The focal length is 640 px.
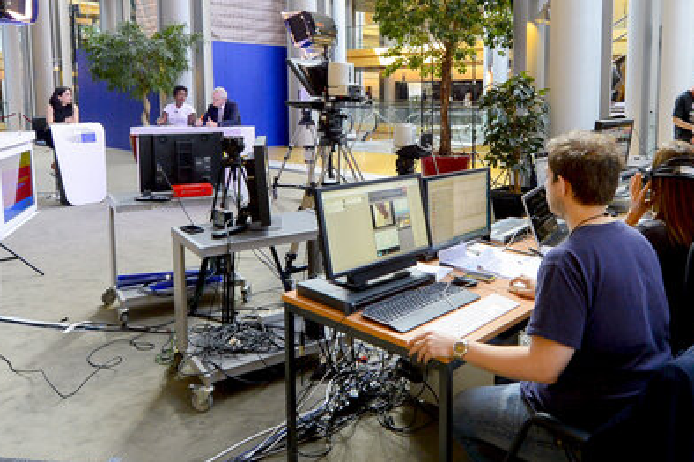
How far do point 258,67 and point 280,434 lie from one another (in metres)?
10.3

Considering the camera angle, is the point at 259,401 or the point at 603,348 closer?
the point at 603,348

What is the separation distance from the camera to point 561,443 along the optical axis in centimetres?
177

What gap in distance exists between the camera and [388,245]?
7.67 feet

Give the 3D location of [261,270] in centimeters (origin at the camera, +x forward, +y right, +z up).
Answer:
(529, -67, -30)

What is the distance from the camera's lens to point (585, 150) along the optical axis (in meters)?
1.60

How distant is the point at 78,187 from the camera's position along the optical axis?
734cm

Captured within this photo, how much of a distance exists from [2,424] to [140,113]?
1141 centimetres

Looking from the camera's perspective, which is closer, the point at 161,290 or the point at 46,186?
the point at 161,290

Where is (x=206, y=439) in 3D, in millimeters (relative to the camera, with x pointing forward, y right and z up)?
(2803, -562, -849)

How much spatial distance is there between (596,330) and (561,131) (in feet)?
14.9

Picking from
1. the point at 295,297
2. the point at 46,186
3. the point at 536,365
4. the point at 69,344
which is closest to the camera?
the point at 536,365

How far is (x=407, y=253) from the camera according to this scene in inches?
94.3

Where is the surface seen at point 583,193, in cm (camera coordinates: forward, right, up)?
(162, 62, 10)

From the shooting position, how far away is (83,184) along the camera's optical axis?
737 centimetres

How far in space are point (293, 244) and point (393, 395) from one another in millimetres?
944

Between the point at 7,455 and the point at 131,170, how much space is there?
8964mm

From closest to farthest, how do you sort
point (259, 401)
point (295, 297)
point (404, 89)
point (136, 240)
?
point (295, 297), point (259, 401), point (136, 240), point (404, 89)

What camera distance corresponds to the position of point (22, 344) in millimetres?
3928

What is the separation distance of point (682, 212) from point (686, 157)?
19 centimetres

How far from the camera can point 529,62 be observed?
6.59m

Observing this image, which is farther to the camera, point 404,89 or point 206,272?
point 404,89

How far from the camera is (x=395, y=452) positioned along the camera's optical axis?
266 centimetres
